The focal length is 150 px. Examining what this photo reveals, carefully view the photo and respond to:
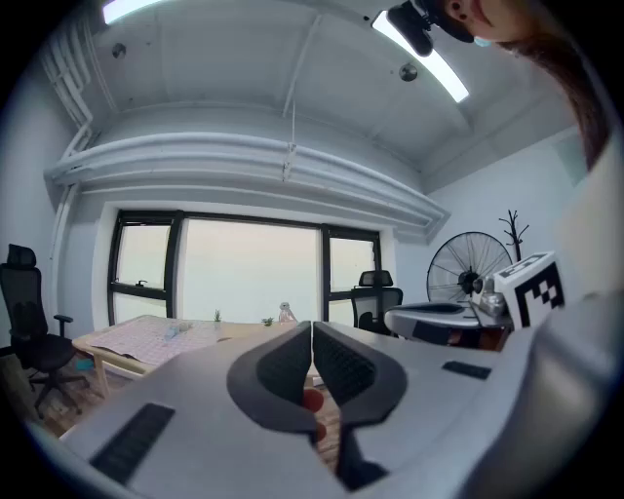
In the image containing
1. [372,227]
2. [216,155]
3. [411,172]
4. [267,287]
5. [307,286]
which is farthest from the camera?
[411,172]

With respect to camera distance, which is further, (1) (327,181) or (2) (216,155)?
(1) (327,181)

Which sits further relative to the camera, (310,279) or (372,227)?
(372,227)

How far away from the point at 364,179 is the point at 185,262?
6.829 ft

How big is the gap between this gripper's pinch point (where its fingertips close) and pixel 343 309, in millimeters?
1873

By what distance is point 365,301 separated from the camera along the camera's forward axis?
141.8 centimetres

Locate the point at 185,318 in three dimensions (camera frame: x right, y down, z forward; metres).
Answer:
(-1.330, 0.736, 1.188)

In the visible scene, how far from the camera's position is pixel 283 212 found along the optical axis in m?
1.493

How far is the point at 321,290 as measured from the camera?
1.694 metres

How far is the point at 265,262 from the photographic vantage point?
1.599 meters

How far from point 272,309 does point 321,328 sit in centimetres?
162.0

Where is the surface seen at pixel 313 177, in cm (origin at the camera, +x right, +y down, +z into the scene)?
(1.5, -64.1, 125.0)

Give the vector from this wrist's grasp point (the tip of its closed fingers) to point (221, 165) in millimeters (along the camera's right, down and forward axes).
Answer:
(-733, -730, 877)

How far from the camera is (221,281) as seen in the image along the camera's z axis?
4.593ft

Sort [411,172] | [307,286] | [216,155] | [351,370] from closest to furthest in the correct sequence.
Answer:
[351,370]
[216,155]
[307,286]
[411,172]

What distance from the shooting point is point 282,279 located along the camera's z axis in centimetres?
162.8

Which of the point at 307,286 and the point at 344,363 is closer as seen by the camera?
the point at 344,363

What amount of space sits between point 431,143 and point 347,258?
2.660m

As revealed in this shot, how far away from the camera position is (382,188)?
1.501 metres

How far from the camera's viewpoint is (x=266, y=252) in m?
1.622

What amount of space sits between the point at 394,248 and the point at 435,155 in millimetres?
2219

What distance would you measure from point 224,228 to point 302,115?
6.073 feet

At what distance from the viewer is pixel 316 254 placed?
182.7cm

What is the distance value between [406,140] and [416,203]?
129.4 cm

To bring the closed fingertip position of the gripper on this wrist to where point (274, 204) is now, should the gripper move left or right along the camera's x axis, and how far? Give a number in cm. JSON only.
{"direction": "left", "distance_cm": 37.4}

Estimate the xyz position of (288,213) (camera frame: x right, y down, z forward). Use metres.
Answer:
(-0.248, -0.366, 1.508)

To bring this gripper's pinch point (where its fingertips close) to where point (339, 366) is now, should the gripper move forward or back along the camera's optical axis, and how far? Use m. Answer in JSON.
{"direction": "back", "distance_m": 0.036}
